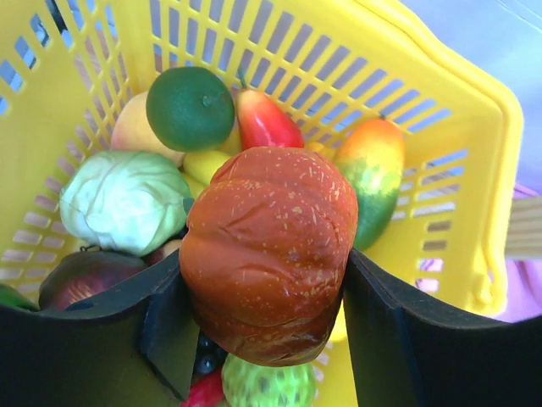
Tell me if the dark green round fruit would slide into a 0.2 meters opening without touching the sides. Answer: Yes
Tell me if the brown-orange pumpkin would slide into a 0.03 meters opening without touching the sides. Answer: No
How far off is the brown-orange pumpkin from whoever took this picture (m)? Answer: 0.10
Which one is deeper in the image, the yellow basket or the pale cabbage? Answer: yellow basket
